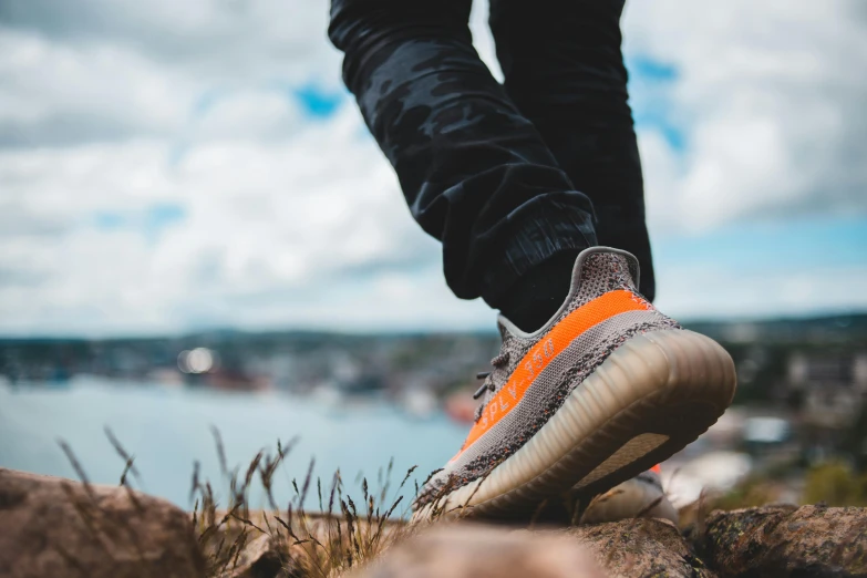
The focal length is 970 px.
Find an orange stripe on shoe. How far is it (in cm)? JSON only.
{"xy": [551, 351], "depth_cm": 70.2}
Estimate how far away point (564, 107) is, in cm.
85.0
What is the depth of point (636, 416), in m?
0.647
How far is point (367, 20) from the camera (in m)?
0.763
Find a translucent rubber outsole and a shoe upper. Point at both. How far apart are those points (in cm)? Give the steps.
Translucent rubber outsole: pixel (608, 425), depth ≈ 65.3 cm
Shoe upper: pixel (550, 362), depth ≈ 70.1 cm
Difference across the image ≈ 5.1 cm
Depth difference = 70.1 - 65.3 = 4.8 cm
Distance = sqrt(difference across the image^2 + depth difference^2) = sqrt(5.1^2 + 4.8^2) = 7.0 cm
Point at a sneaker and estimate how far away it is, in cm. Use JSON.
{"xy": [581, 400], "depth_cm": 66.7}
